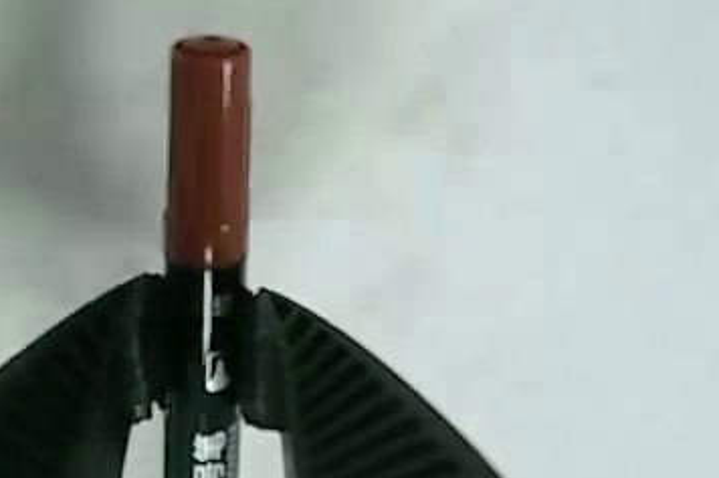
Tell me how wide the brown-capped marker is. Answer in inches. approx. 0.4 inches
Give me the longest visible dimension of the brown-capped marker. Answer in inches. approx. 1.2 inches
